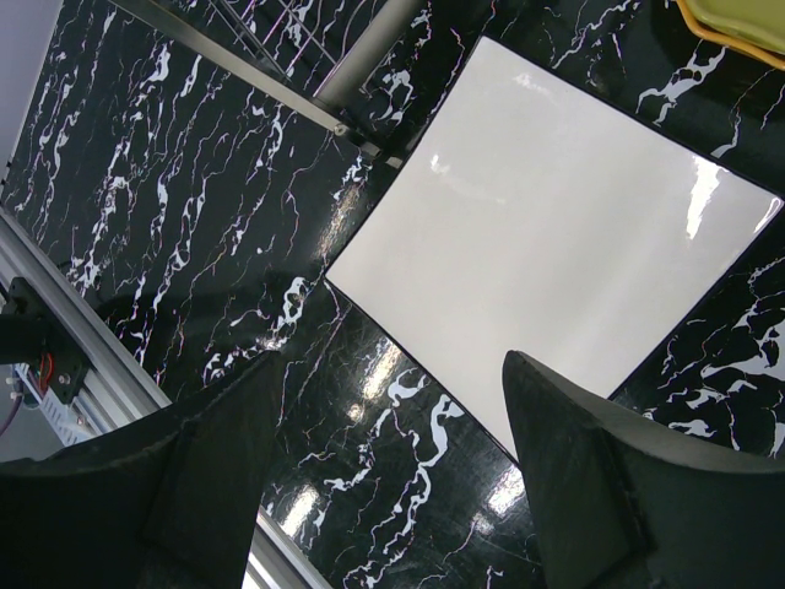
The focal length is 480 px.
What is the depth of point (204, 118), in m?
0.488
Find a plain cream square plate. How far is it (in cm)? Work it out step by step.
Location: (543, 227)
Edges: (453, 393), (632, 120)
Span in the image = √((632 - 453)² + (393 - 120)²) = 326 px
True span ≈ 20.6 cm
Depth = focal length × true span / span in the image = 480 × 20.6 / 326 = 30.3 cm
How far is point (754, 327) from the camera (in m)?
0.271
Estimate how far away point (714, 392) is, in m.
0.280
